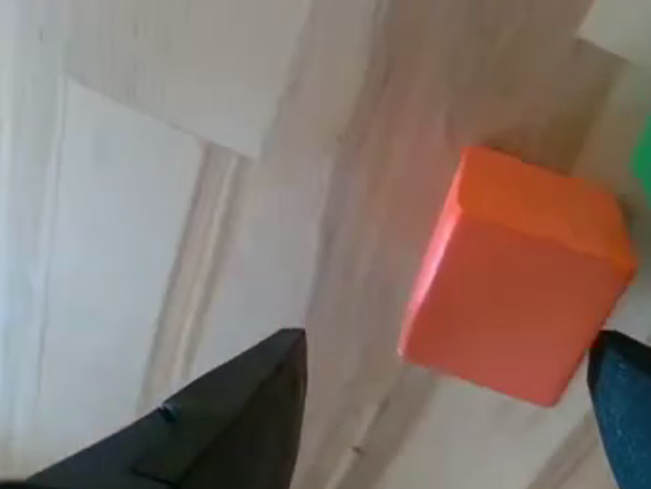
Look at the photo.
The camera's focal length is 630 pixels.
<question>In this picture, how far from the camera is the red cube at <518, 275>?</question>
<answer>around 9.5 cm</answer>
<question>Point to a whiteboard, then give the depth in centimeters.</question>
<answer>not visible</answer>
